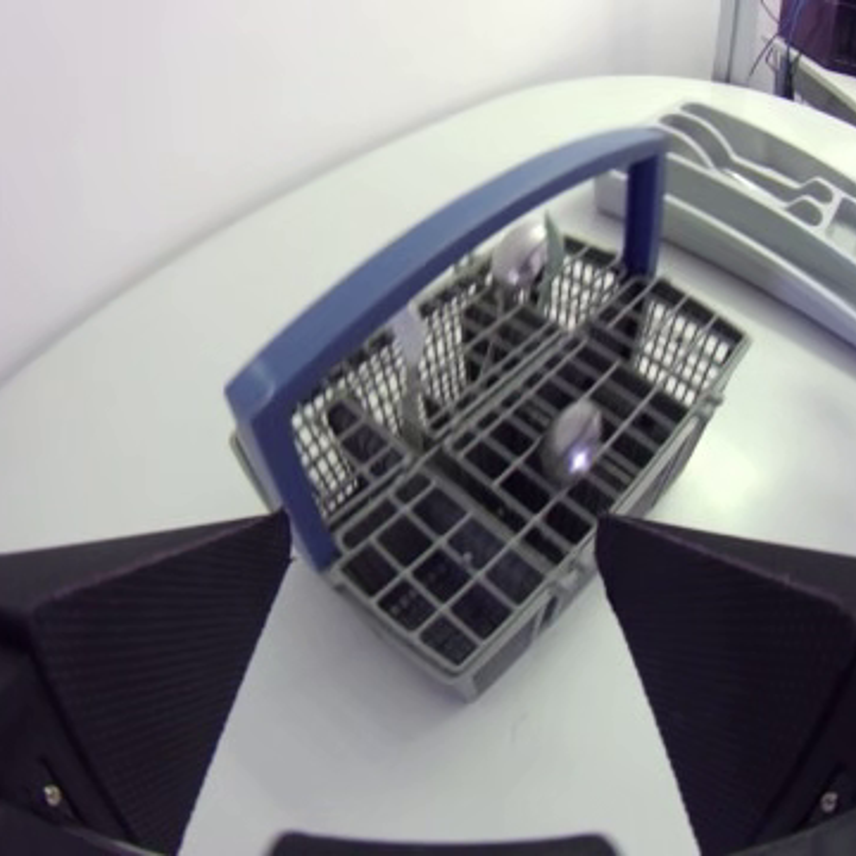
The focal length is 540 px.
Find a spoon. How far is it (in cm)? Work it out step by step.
Pixel: (571, 433)
Endpoints: (543, 472), (602, 413)
Span in the image = √((602 − 543)² + (472 − 413)²) = 83 px
True span ≈ 3.3 cm
Distance from the camera = focal length × true span ÷ span in the image = 540 × 3.3 ÷ 83 = 21.5 cm
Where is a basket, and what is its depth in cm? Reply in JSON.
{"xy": [512, 452], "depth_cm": 22.2}
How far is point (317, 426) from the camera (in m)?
0.228
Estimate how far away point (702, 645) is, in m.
0.066
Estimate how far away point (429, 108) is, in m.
0.689
